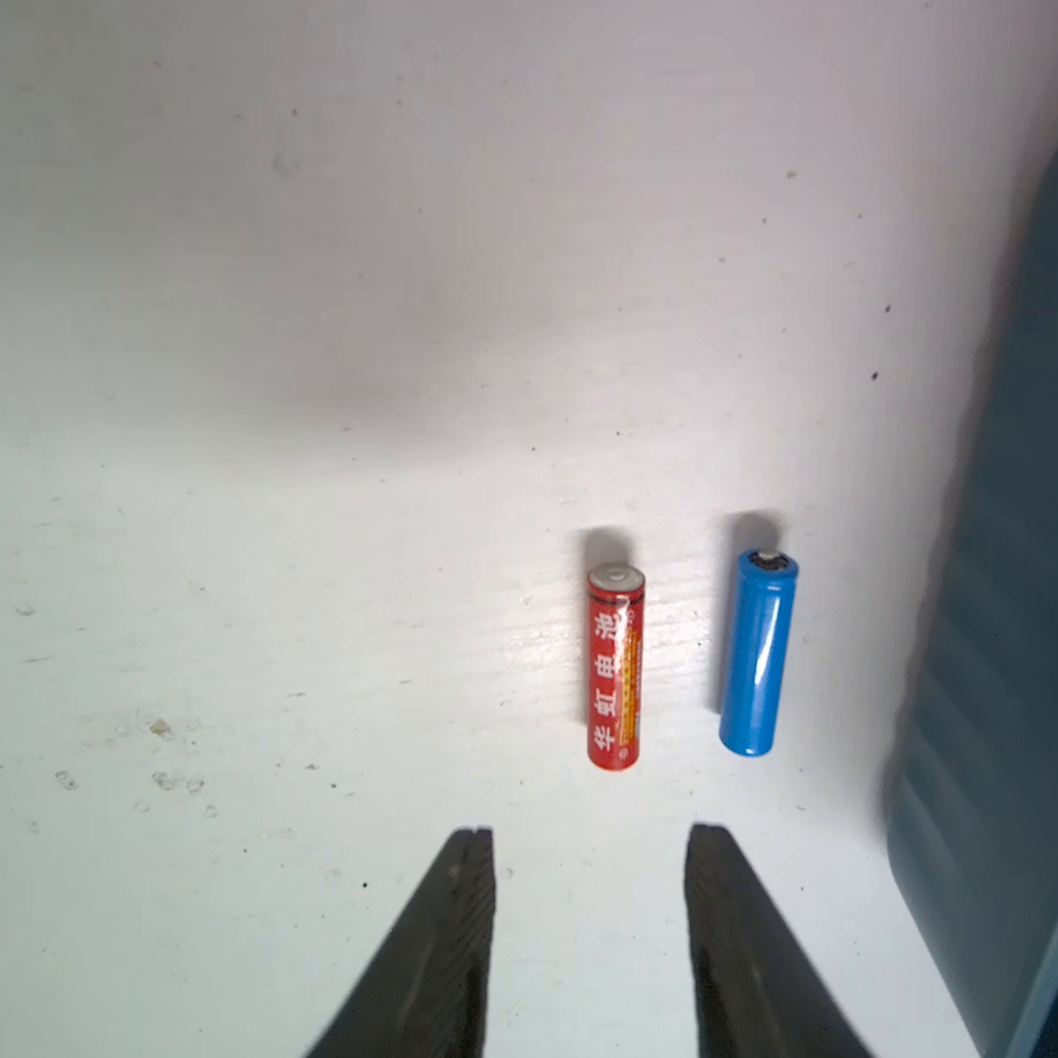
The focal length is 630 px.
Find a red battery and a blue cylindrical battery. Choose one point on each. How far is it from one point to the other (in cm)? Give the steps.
Red battery: at (614, 582), depth ≈ 13.8 cm
Blue cylindrical battery: at (764, 566), depth ≈ 14.1 cm
Gap across the image ≈ 3.4 cm
Depth gap = 14.1 − 13.8 = 0.3 cm
Total distance = √(gap across the image² + depth gap²) = √(3.4² + 0.3²) = 3.4 cm
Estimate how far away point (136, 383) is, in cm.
12.1
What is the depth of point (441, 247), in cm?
11.8
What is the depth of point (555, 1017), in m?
0.202
